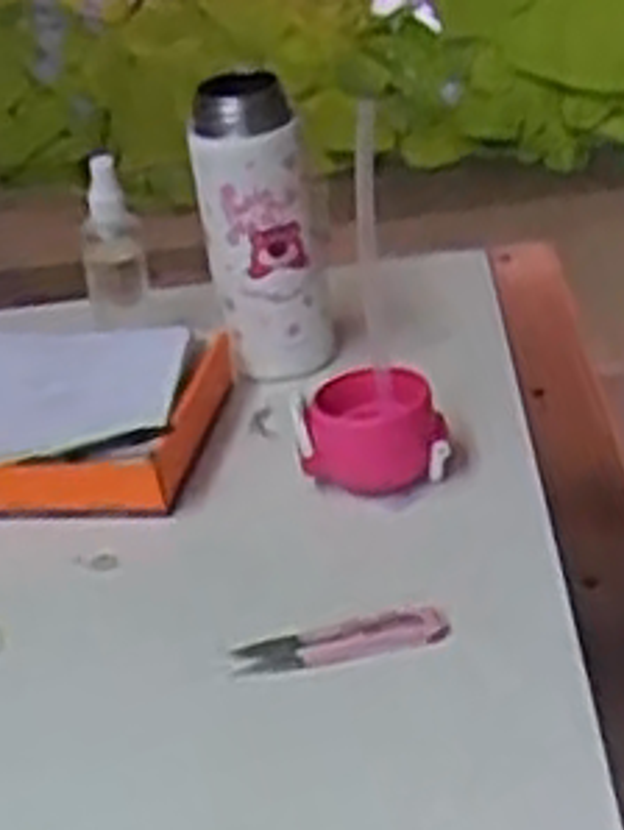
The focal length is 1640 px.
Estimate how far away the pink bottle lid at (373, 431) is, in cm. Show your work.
Endpoints: (296, 431), (449, 431)
Physical span ≈ 8.5 cm
Apparent span = 449 − 296 = 153 px
Distance from the camera = focal length × physical span ÷ apparent span = 1640 × 8.5 ÷ 153 = 91.1 cm
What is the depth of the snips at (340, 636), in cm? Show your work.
Endpoints: (235, 666), (449, 619)
Physical span ≈ 10.6 cm
Apparent span = √((449 − 235)² + (666 − 619)²) = 219 px
Distance from the camera = focal length × physical span ÷ apparent span = 1640 × 10.6 ÷ 219 = 79.4 cm
